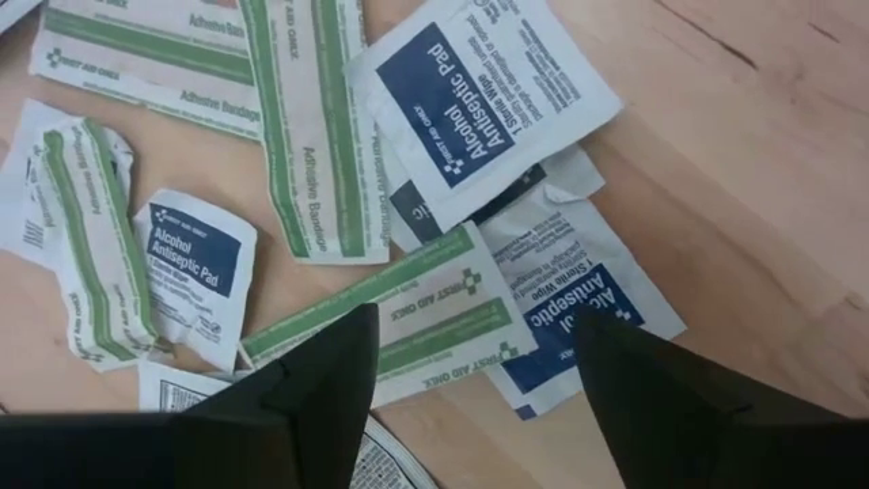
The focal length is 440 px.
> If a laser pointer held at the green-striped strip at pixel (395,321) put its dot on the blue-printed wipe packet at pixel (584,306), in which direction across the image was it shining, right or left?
Right.
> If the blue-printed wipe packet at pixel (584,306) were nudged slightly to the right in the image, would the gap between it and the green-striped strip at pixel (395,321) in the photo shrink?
No.
